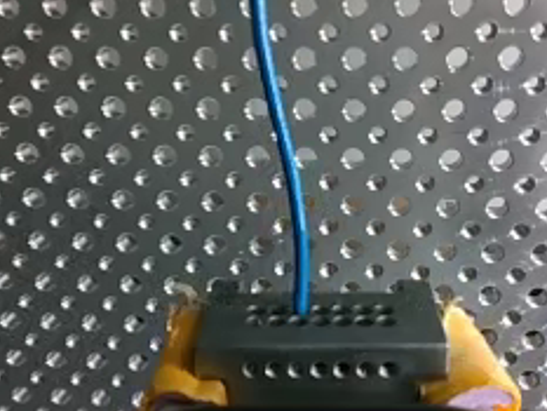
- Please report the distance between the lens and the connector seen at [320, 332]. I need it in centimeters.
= 11.7
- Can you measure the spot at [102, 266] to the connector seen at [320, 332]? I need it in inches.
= 8.9
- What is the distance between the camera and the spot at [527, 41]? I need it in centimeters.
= 27.0
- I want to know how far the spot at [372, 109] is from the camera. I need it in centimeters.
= 28.6
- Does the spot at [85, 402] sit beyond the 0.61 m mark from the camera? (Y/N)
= N.
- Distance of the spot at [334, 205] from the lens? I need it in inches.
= 11.8
